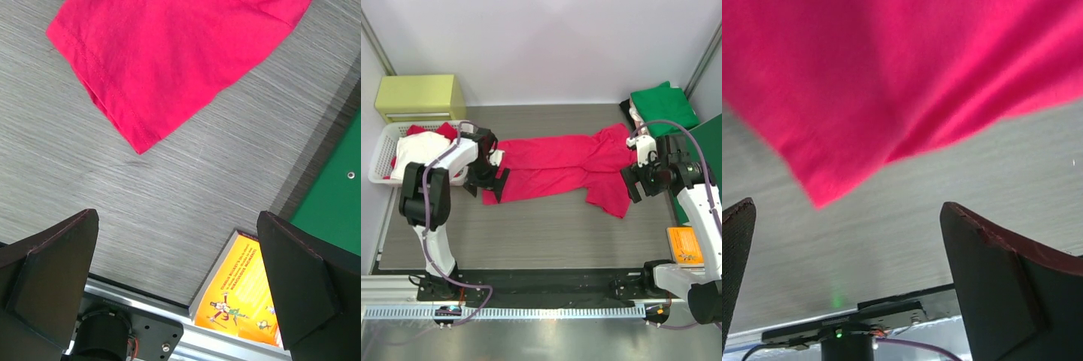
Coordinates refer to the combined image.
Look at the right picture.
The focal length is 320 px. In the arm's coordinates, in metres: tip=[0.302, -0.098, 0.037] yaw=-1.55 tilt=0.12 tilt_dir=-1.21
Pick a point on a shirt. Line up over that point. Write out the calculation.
Shirt: pixel (865, 72)
Where the gripper would land: (847, 174)
Offset right in the image ≈ 0.008 m
Offset up in the image ≈ 0.056 m
Image right, in the arm's axes = (cos(yaw), sin(yaw)) = (cos(-1.55), sin(-1.55)) = (0.021, -1.000)
Image up, in the arm's axes = (-sin(yaw), cos(yaw)) = (1.000, 0.021)
Move = offset right × image right + offset up × image up = 0.008 × (0.021, -1.000) + 0.056 × (1.000, 0.021) = (0.056, -0.007) m
Goal = tip + move = (0.302, -0.098) + (0.056, -0.007) = (0.358, -0.105) m
Length of the move = √(0.056² + (-0.007)²) = 0.056 m
Lined up to begin with (within 0.02 m)? 0.056 ≥ 0.02, so no
